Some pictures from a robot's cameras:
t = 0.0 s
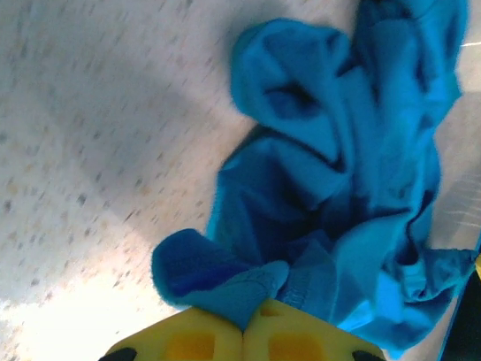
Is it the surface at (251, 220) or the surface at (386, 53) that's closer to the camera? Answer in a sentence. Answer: For the surface at (251, 220) versus the surface at (386, 53), closer to the camera is the surface at (251, 220).
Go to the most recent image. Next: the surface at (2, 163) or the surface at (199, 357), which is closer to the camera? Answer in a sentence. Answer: Of the surface at (2, 163) and the surface at (199, 357), nearest the camera position is the surface at (199, 357).
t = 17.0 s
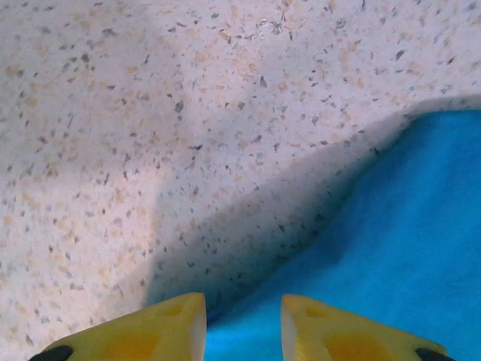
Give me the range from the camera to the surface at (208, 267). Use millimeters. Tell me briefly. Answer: The surface at (208, 267) sits 141mm from the camera.
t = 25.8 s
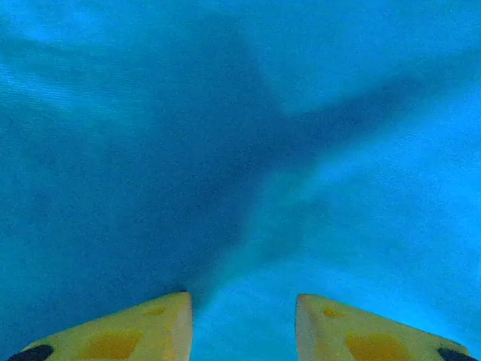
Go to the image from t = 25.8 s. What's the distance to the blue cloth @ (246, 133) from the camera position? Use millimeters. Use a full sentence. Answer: The camera's distance to the blue cloth @ (246, 133) comes out to 102mm.
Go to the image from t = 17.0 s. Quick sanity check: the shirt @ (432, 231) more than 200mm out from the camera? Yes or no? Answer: No
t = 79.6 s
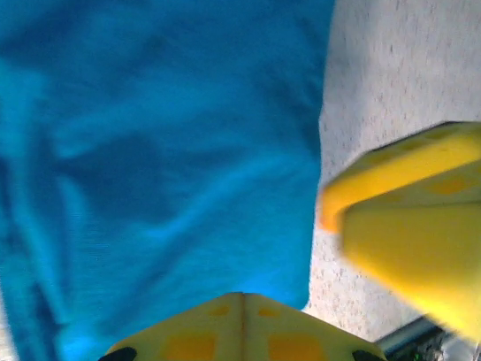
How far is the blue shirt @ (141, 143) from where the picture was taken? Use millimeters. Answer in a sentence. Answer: The distance between the lens and the blue shirt @ (141, 143) is 135mm.
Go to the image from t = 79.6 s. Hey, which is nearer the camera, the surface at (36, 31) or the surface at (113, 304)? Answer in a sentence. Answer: Between the surface at (36, 31) and the surface at (113, 304), the lens is nearest to the surface at (36, 31).
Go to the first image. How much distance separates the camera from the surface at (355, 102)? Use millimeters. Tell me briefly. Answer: The camera is separated from the surface at (355, 102) by 223mm.
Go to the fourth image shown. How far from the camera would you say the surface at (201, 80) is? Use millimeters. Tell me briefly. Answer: The surface at (201, 80) lies at roughly 142mm from the camera.
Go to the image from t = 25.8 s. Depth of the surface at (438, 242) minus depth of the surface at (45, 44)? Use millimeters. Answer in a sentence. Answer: Along the optical axis, the surface at (438, 242) is offset behind the surface at (45, 44) by 21mm.
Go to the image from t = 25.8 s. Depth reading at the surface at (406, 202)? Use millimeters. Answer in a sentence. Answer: The estimated depth of the surface at (406, 202) from the camera is 111mm.
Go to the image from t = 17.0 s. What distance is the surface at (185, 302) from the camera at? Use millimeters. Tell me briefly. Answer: The camera depth at the surface at (185, 302) is 82mm.
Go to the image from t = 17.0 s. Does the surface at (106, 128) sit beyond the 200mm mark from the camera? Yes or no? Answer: No
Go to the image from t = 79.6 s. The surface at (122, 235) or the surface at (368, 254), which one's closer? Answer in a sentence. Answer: Comparing how far the surface at (368, 254) and the surface at (122, 235) are from the camera, the nearer is the surface at (368, 254).
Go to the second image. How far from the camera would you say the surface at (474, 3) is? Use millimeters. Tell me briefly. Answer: The surface at (474, 3) is at a depth of 143mm.
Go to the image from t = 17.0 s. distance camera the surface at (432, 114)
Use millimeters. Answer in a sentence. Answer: In camera coordinates, the surface at (432, 114) has a depth of 143mm.
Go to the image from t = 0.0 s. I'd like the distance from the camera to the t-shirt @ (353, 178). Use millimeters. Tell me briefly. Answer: The distance from the camera to the t-shirt @ (353, 178) is 239mm.
